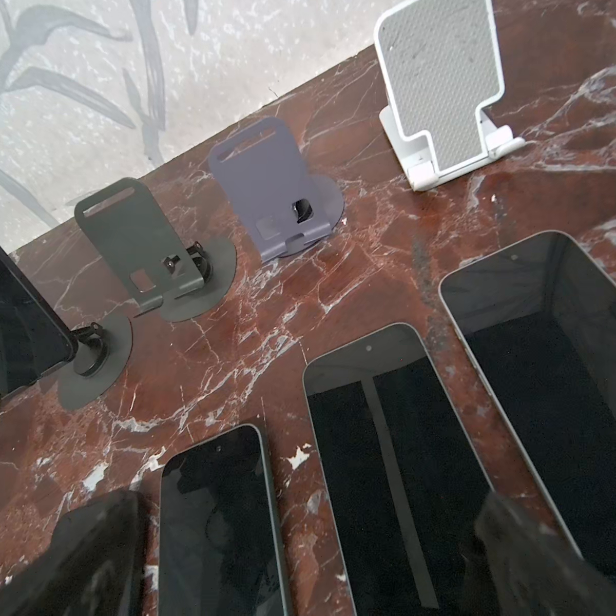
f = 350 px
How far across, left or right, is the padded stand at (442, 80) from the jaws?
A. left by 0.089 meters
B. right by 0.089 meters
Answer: B
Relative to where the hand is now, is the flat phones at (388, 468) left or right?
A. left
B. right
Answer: B
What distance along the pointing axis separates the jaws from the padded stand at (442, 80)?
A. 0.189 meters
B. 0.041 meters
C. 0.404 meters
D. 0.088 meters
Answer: A
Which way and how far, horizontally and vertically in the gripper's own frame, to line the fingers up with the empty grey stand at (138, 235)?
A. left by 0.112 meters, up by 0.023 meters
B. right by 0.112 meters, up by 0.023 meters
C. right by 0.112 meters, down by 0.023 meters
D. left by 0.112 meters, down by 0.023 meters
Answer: A
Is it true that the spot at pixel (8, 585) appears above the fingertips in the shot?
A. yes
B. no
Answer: B
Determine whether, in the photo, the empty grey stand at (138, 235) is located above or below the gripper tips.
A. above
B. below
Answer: A
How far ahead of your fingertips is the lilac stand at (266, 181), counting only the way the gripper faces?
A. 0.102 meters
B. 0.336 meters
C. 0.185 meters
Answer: C
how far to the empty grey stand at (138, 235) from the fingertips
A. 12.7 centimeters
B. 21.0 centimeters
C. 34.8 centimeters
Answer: B
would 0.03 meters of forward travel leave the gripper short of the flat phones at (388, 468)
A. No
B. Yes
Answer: B
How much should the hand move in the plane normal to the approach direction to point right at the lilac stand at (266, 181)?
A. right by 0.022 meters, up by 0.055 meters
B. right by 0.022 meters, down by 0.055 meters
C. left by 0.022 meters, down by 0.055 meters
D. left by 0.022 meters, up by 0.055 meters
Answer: D
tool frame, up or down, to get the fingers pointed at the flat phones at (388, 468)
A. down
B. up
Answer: A
